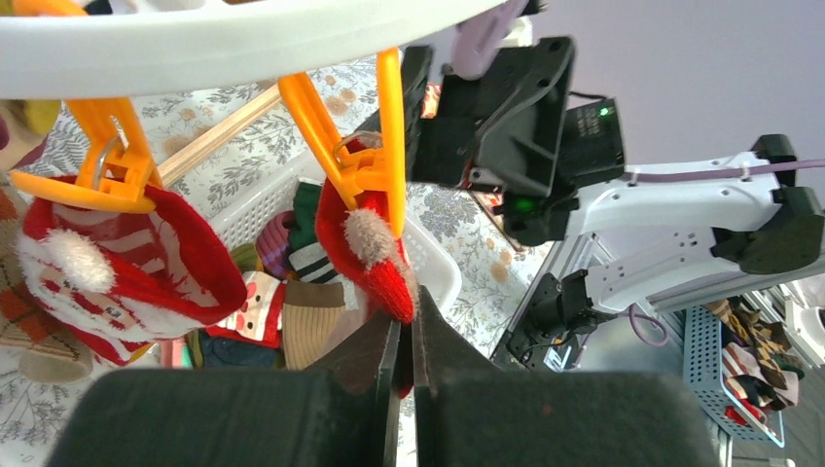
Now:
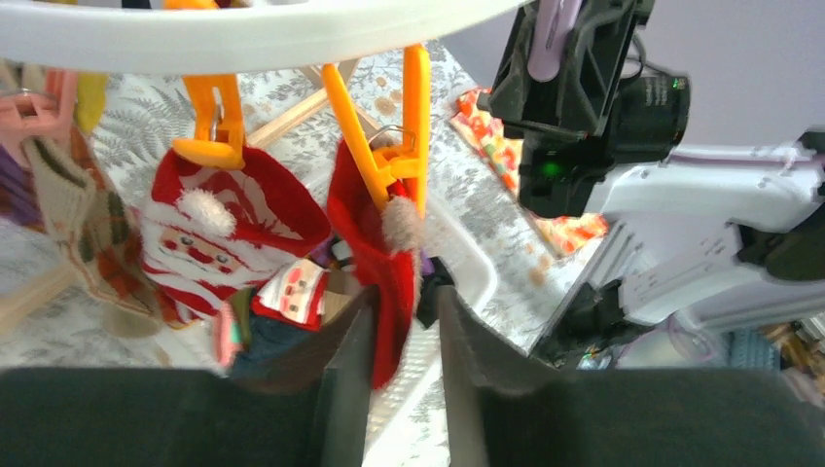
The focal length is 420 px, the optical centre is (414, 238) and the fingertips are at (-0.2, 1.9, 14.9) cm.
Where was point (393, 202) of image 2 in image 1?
[355, 214]
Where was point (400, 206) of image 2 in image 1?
[364, 218]
